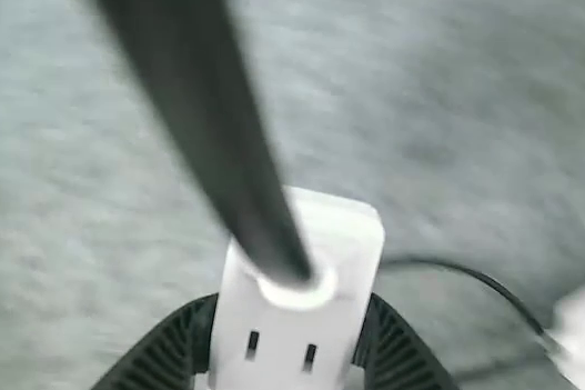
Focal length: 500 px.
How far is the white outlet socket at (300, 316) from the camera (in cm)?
11.3
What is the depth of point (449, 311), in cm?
22.9
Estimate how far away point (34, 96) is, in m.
0.204
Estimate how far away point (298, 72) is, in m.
0.201
